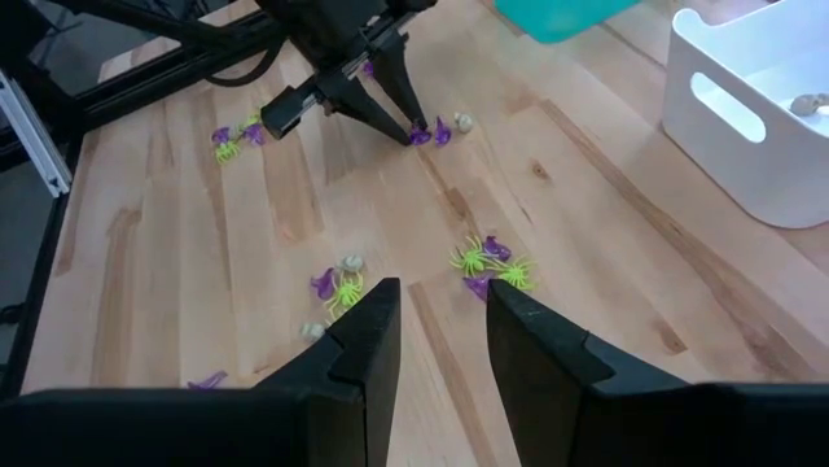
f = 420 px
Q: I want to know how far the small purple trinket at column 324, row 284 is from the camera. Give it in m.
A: 0.311 metres
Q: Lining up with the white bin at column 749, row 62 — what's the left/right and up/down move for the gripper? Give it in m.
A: Right by 0.234 metres, up by 0.065 metres
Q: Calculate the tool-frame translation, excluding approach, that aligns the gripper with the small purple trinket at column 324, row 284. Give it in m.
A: Left by 0.076 metres, down by 0.090 metres
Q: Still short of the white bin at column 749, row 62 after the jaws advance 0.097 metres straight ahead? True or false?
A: True
